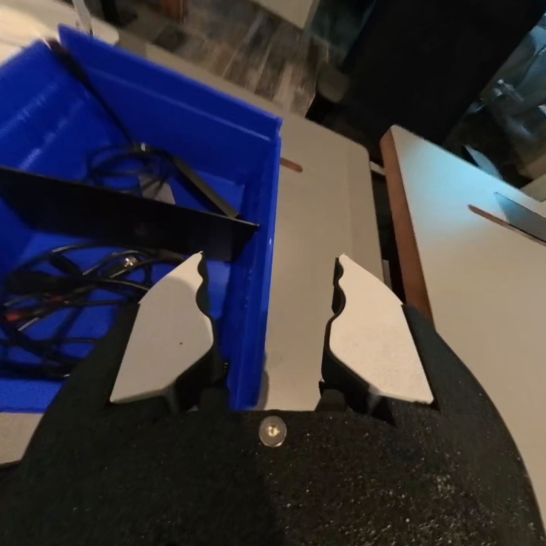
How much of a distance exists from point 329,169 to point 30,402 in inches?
18.45

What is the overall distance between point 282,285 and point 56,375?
0.22 metres

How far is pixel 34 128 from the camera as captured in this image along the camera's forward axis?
0.19 m

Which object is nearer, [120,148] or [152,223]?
[152,223]

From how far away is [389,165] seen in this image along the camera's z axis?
42.4 cm

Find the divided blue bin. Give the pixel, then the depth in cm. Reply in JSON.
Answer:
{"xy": [257, 266], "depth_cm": 18.0}

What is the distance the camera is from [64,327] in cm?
18.8

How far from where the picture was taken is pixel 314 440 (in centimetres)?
4.7

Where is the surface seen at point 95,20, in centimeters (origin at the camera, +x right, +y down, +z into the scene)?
(-29.0, -41.2, 37.4)

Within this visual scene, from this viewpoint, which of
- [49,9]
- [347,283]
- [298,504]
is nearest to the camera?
[298,504]

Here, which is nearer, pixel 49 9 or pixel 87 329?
pixel 87 329

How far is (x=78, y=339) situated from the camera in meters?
0.18

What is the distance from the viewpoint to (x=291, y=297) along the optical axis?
0.914 ft

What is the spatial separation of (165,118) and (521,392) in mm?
506

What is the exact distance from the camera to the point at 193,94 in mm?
237

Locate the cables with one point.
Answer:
[59,289]

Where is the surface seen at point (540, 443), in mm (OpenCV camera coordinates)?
(276, 175, 236)

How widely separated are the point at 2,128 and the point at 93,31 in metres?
0.35

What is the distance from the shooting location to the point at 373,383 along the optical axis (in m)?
0.06
